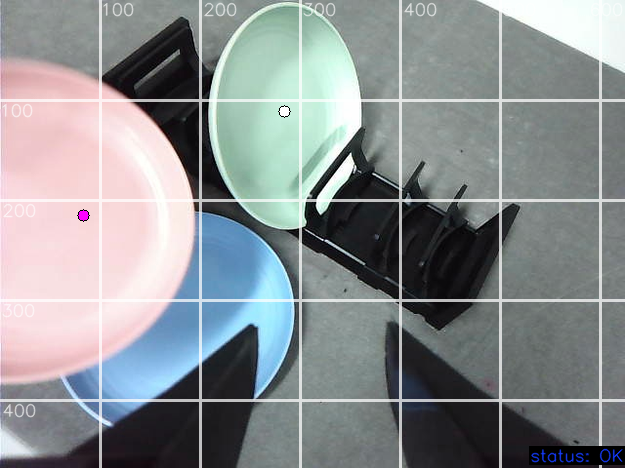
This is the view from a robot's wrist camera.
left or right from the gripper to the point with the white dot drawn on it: Left
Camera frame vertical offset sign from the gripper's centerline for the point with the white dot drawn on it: Up
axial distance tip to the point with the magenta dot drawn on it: 19 cm
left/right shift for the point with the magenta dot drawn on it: Left by 17 cm
